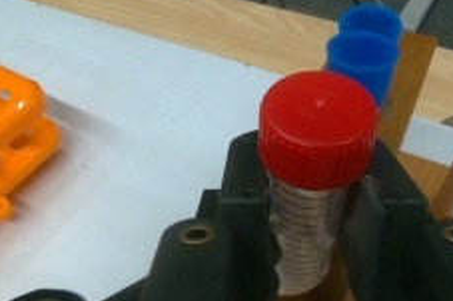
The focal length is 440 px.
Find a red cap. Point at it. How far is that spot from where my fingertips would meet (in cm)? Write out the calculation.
Where the fingertips would meet: at (295, 170), depth ≈ 11.2 cm
Red cap: at (318, 120), depth ≈ 7.5 cm
Ahead = object depth − fingertip depth = 7.5 − 11.2 = -3.7 cm
Right of the fingertips ≈ 0.1 cm
Down from the fingertips ≈ -1.1 cm
Straight-line distance = √(ahead² + right² + down²) = √((-3.7)² + 0.1² + (-1.1)²) = 3.9 cm
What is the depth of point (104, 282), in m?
0.200
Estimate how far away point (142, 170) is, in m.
0.241
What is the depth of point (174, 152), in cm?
24.7
